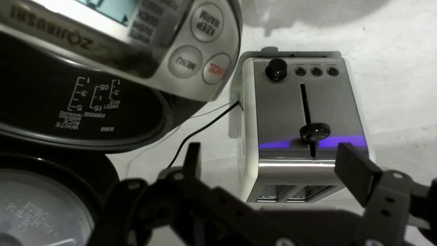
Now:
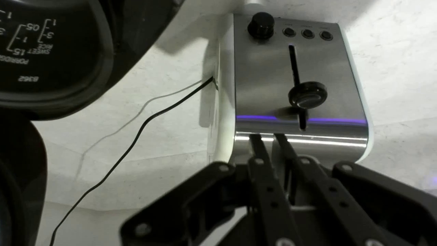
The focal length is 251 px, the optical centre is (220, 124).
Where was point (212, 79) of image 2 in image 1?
[238, 102]
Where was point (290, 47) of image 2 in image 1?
[301, 85]
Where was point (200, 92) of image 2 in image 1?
[229, 112]
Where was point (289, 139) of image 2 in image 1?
[302, 164]
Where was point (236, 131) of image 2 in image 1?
[260, 159]
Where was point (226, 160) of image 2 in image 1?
[253, 182]
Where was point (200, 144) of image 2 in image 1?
[230, 152]
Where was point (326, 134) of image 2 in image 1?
[333, 159]
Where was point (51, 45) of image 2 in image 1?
[119, 101]
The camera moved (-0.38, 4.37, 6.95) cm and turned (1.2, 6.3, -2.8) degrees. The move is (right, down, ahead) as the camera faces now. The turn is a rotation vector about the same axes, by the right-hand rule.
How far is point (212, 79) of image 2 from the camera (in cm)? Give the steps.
Match in image 1: (238, 102)
Lens distortion: small
Without the rotation = (238, 102) rotated by (-1.2, -6.3, 2.8) degrees = (211, 108)
Disparity in y = 108 - 79 = 29 px
Pixels from centre = 108 - 124 = -16 px
Depth = (focal length * move down - pixels from centre * move ahead) / disparity = (251 * 4.37 - (-16) * 6.95) / 29 = (1096.87 - (-111.2)) / 29 = 1208.07 / 29 = 41.7 cm
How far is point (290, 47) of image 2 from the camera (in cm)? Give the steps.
Match in image 1: (301, 85)
Lens distortion: small
Without the rotation = (301, 85) rotated by (-1.2, -6.3, 2.8) degrees = (273, 95)
Disparity in y = 95 - 47 = 48 px
Pixels from centre = 95 - 124 = -29 px
Depth = (focal length * move down - pixels from centre * move ahead) / disparity = (251 * 4.37 - (-29) * 6.95) / 48 = (1096.87 - (-201.55)) / 48 = 1298.42 / 48 = 27.1 cm
